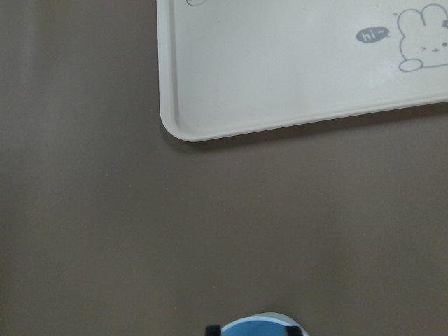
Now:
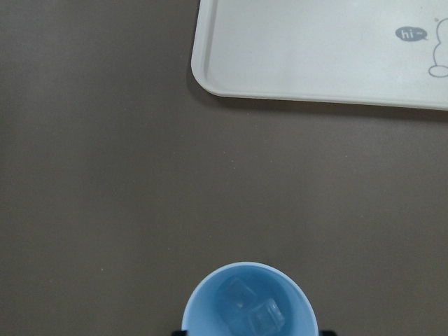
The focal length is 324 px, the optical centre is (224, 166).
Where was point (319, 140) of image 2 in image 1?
[303, 163]
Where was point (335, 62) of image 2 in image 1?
[302, 81]
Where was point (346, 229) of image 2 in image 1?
[351, 251]
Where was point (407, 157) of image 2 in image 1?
[397, 162]
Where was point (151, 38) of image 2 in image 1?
[120, 99]
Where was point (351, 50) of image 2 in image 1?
[316, 65]
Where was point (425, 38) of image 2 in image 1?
[388, 36]
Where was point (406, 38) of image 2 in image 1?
[368, 40]
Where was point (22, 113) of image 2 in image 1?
[13, 200]
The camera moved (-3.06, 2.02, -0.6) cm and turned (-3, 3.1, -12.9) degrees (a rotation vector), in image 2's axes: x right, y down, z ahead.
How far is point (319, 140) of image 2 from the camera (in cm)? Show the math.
Match in image 1: (303, 163)
Lens distortion: small
With the camera's turn undone = (303, 163) rotated by (3, -3.1, 12.9) degrees = (285, 162)
Parallax in x = 285 - 319 = -34 px
Pixels from centre = 285 - 224 = 61 px
Depth = (focal length * move right - pixels from centre * move ahead) / parallax = (324 * (-3.06) - 61 * (-0.6)) / (-34) = (-991.44 - (-36.6)) / (-34) = -954.84 / (-34) = 28.1 cm
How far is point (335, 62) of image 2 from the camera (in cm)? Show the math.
Match in image 1: (302, 81)
Lens distortion: small
With the camera's turn undone = (302, 81) rotated by (3, -3.1, 12.9) degrees = (304, 82)
Parallax in x = 304 - 335 = -31 px
Pixels from centre = 304 - 224 = 80 px
Depth = (focal length * move right - pixels from centre * move ahead) / parallax = (324 * (-3.06) - 80 * (-0.6)) / (-31) = (-991.44 - (-48)) / (-31) = -943.44 / (-31) = 30.4 cm
